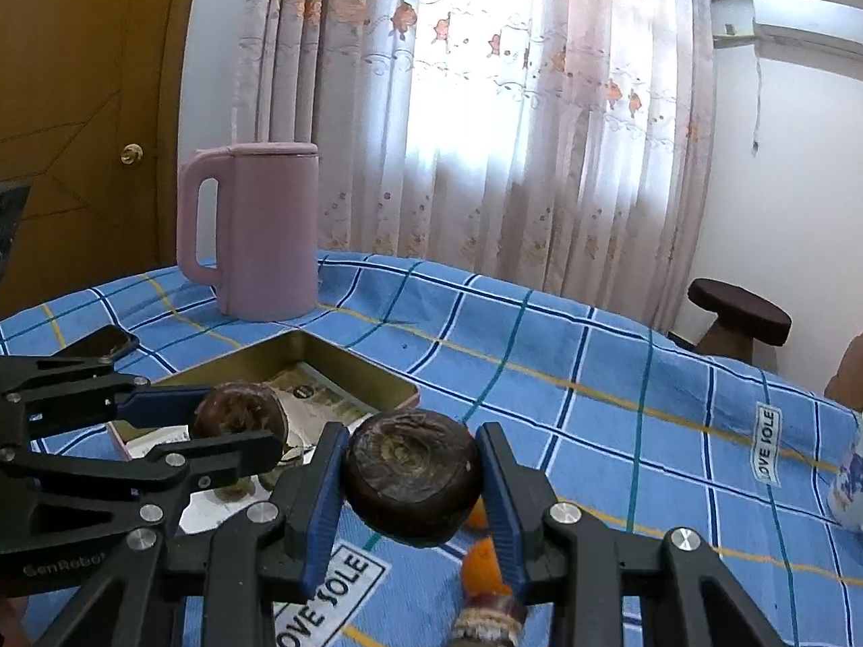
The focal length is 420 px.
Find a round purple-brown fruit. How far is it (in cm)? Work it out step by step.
Position in the image: (410, 469)
Endpoints: (346, 450), (477, 498)
Span in pixels = √((477 - 346)² + (498 - 450)²) = 140 px
Actual span ≈ 3.7 cm
Distance = focal length × actual span / span in pixels = 420 × 3.7 / 140 = 11.1 cm
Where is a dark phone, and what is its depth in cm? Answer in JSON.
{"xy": [110, 341], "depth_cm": 37.9}
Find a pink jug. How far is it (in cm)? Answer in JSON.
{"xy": [263, 278], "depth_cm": 47.4}
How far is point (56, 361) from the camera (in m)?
0.138
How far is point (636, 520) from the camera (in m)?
0.241
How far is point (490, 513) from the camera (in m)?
0.094
